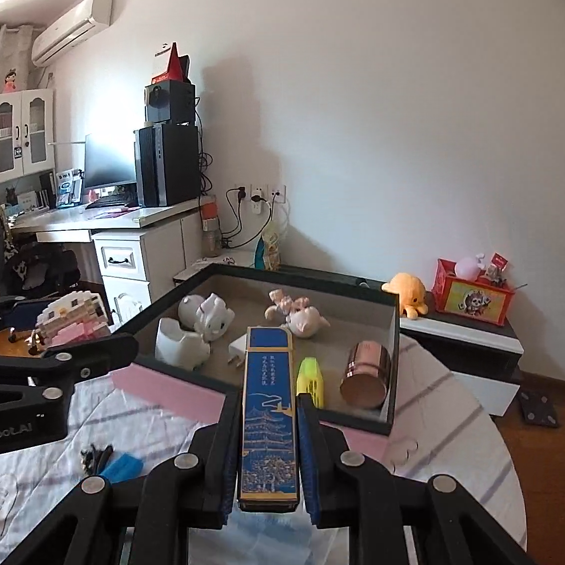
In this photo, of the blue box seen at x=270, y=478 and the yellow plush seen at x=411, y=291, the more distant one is the yellow plush.
